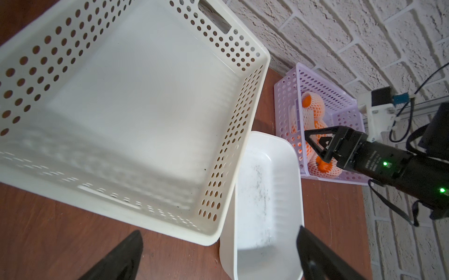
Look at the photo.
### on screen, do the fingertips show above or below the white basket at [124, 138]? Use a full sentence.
The fingertips appear below the white basket at [124, 138] in the camera image.

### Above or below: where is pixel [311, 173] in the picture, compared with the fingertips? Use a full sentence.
Pixel [311, 173] appears above the fingertips in the picture.

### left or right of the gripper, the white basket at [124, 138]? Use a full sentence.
Measured against the claw, the white basket at [124, 138] lies left.

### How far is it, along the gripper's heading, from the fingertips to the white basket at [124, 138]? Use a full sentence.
Along the gripper's pointing direction, the white basket at [124, 138] lies ahead of the fingertips by 15.3 centimetres.

